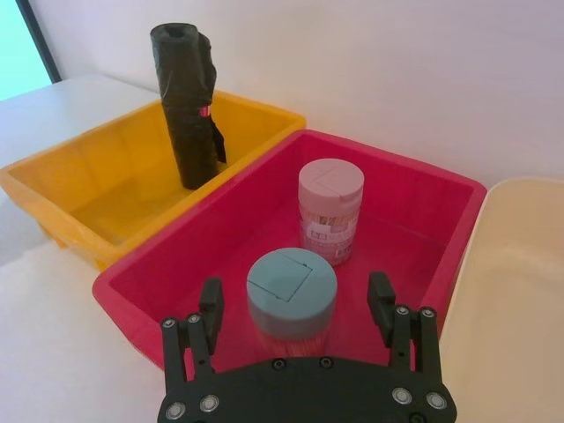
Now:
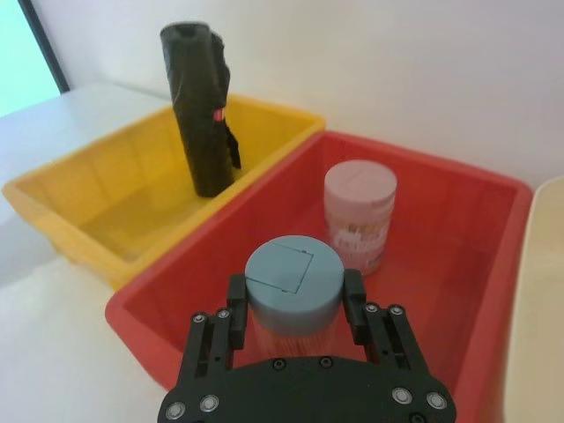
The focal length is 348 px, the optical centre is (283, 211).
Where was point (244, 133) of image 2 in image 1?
[230, 129]
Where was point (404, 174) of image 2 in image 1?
[374, 173]
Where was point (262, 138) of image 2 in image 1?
[246, 135]
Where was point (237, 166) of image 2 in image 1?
[222, 161]
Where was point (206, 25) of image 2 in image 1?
[194, 27]
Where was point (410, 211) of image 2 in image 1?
[380, 206]
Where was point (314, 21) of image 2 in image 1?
[298, 25]
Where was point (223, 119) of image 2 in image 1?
[209, 115]
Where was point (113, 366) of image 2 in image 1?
[98, 341]
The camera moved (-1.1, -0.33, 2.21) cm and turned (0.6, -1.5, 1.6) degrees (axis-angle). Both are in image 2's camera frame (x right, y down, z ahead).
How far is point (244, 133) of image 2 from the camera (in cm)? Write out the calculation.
Match in image 1: (230, 129)
Lens distortion: small
Without the rotation = (230, 129) rotated by (-0.6, 1.5, -1.6) degrees = (237, 135)
Disparity in x = 237 − 244 = -7 px, too small to triangulate
Depth ≈ 40.3 cm
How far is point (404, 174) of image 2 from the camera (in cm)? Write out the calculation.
Match in image 1: (374, 173)
Lens distortion: small
Without the rotation = (374, 173) rotated by (-0.6, 1.5, -1.6) degrees = (383, 174)
Disparity in x = 383 − 404 = -21 px
Pixels from centre = 383 − 283 = 100 px
Depth = (focal length × move right − pixels from centre × move ahead) / disparity = (348 × (-1.1) − 100 × 2.21) / (-21) = (-382.8 − 221) / (-21) = -603.8 / (-21) = 28.8 cm
